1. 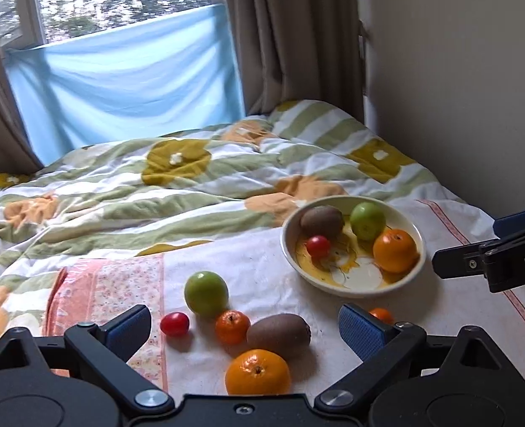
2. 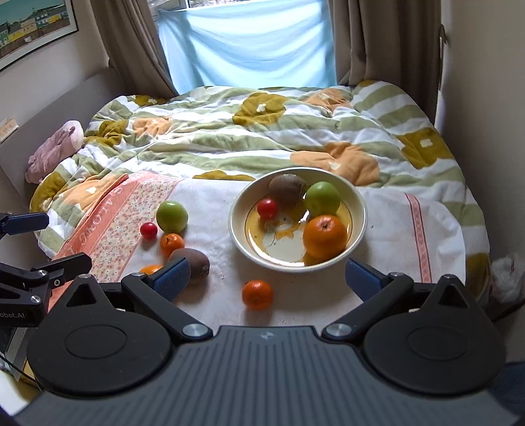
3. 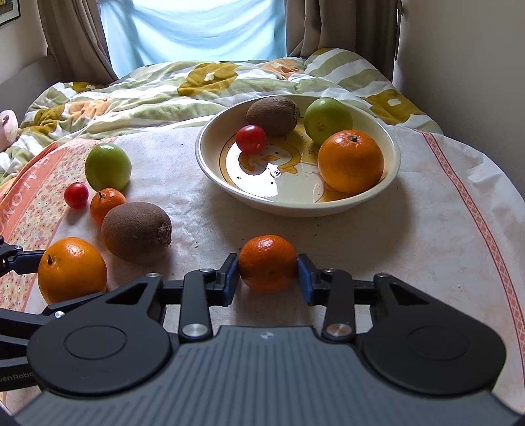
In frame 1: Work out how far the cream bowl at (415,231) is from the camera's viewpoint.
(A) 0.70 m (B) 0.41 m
(B)
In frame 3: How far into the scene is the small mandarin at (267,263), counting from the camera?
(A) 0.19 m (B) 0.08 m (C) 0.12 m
(C)
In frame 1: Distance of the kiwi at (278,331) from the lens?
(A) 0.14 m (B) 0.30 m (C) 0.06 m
(B)
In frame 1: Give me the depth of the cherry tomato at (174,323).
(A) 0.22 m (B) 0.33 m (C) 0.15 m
(B)
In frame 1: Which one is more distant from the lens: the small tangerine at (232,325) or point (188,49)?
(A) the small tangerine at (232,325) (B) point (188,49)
(B)
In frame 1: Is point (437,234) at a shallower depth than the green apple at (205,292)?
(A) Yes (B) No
(B)
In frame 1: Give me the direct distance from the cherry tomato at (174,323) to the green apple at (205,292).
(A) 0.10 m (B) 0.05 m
(B)
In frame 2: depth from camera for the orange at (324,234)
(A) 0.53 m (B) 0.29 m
(B)
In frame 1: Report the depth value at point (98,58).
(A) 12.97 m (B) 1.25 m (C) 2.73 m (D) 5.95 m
(B)
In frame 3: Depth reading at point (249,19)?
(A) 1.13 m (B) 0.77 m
(A)
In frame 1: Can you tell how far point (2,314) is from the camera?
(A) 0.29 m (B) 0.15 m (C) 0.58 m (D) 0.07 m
(C)
